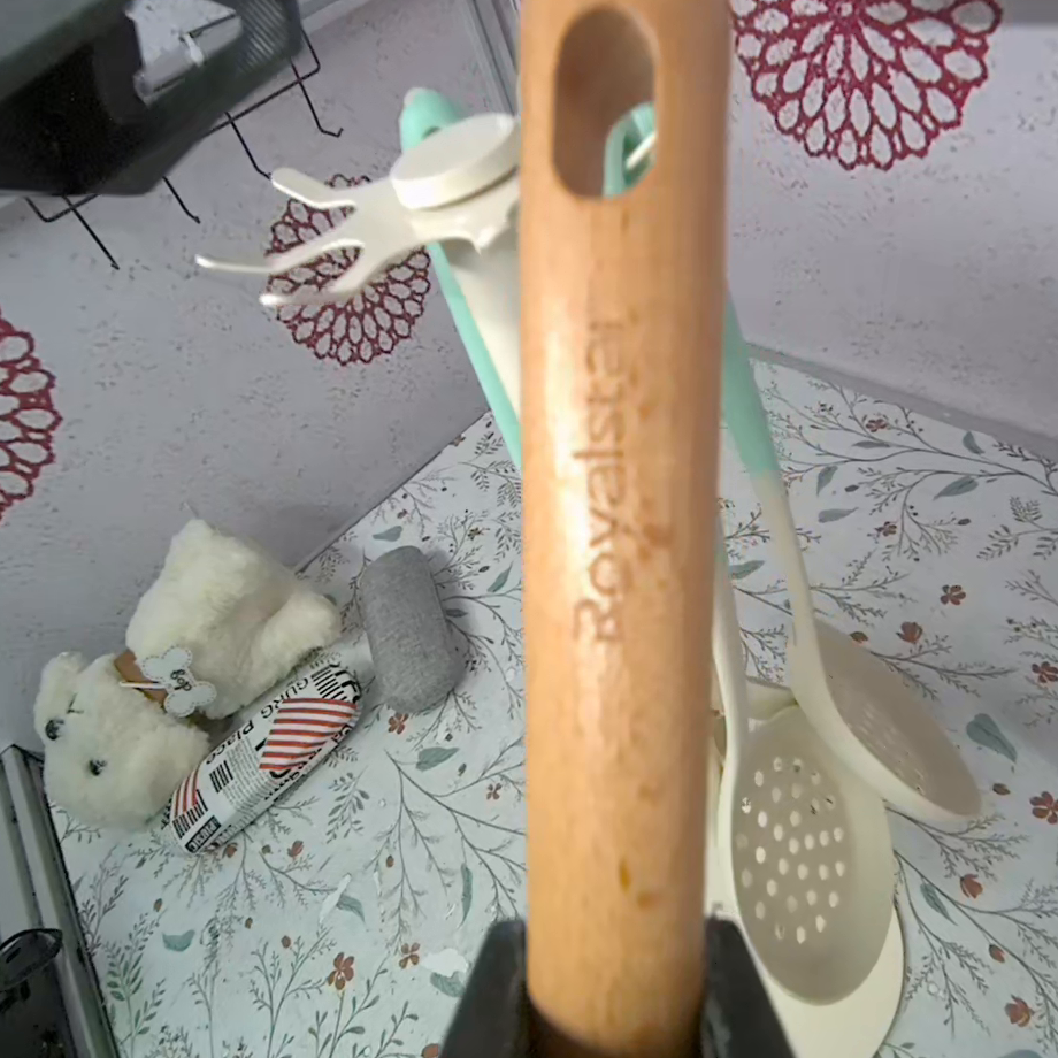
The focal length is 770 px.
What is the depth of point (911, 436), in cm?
63.8
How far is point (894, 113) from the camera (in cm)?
55.2
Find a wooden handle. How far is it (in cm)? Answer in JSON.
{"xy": [626, 14], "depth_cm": 6.4}
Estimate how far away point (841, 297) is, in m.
0.690
